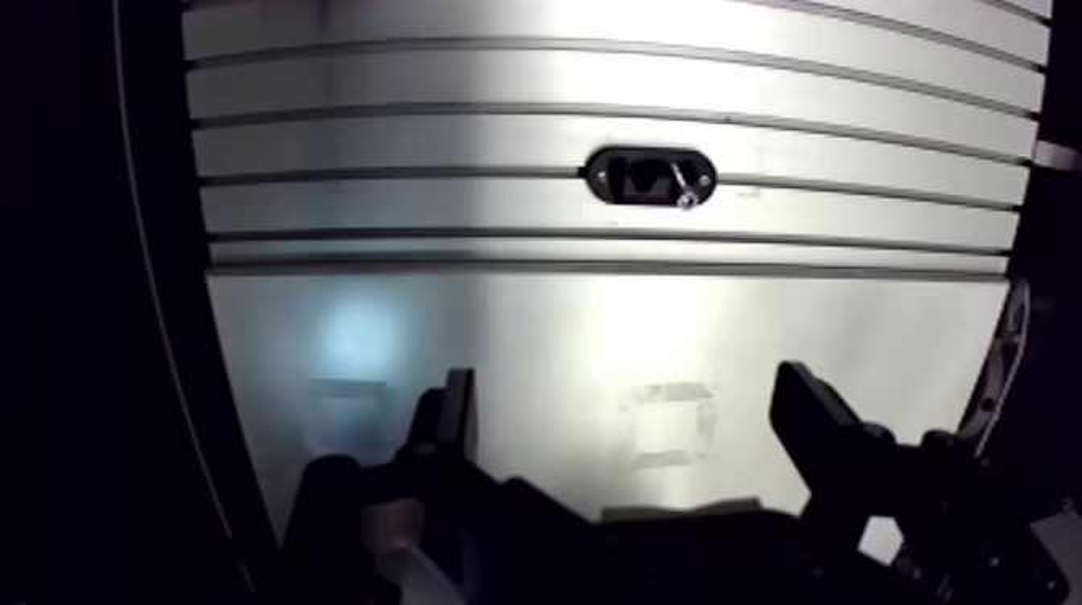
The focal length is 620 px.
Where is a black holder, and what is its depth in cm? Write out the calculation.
Position in the image: (625, 174)
Endpoints: (578, 171), (718, 181)
Size in pixels = √((718 - 578)² + (181 - 171)²) = 140 px
Actual size ≈ 11.1 cm
Distance from the camera = focal length × actual size / size in pixels = 620 × 11.1 / 140 = 49.2 cm
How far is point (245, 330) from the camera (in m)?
0.51
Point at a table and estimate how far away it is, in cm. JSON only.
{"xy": [902, 330], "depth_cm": 52.7}
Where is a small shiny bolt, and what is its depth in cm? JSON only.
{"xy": [688, 198], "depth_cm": 46.1}
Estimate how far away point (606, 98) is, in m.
0.45
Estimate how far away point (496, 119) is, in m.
0.45
